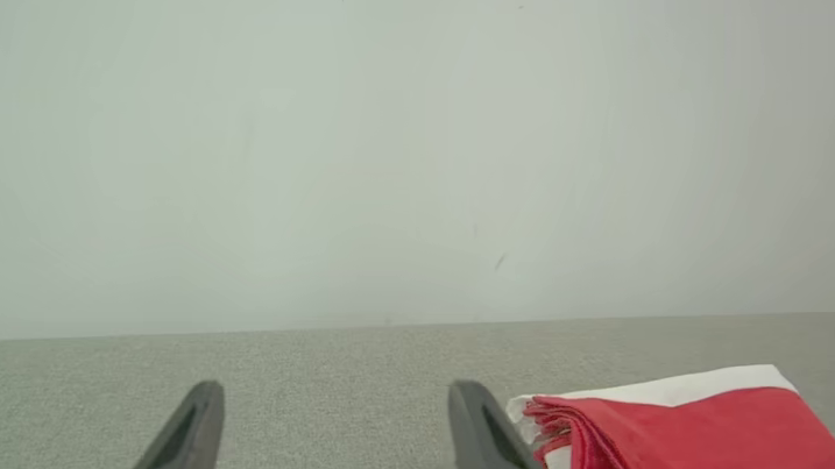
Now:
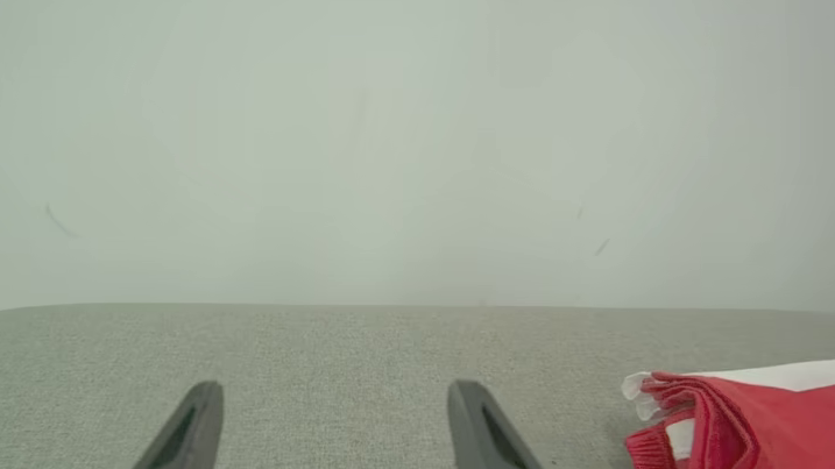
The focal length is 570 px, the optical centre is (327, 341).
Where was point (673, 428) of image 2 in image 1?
[552, 456]
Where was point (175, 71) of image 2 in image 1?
[49, 92]
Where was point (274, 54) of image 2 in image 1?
[155, 74]
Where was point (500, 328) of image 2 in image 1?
[394, 351]
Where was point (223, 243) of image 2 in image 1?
[112, 272]
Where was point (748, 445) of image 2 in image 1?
out of view
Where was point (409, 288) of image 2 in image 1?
[311, 310]
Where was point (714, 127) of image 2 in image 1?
[592, 145]
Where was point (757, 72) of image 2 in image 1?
[628, 92]
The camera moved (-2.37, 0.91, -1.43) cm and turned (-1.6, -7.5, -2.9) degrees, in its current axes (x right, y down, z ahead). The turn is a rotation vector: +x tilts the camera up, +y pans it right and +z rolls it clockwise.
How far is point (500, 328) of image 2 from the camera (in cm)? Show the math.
Same point in image 1: (394, 351)
Lens distortion: small
Without the rotation = (394, 351) rotated by (1.6, 7.5, 2.9) degrees = (471, 340)
Shift in x = 471 - 500 = -29 px
Pixels from centre = 471 - 327 = 144 px
Depth = (focal length * move right - pixels from centre * move ahead) / shift = (570 * (-2.37) - 144 * (-1.43)) / (-29) = (-1350.9 - (-205.92)) / (-29) = -1144.98 / (-29) = 39.5 cm
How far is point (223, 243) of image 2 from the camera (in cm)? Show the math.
Same point in image 1: (112, 272)
Lens distortion: small
Without the rotation = (112, 272) rotated by (1.6, 7.5, 2.9) degrees = (197, 250)
Shift in x = 197 - 223 = -26 px
Pixels from centre = 197 - 327 = -130 px
Depth = (focal length * move right - pixels from centre * move ahead) / shift = (570 * (-2.37) - (-130) * (-1.43)) / (-26) = (-1350.9 - 185.9) / (-26) = -1536.8 / (-26) = 59.1 cm
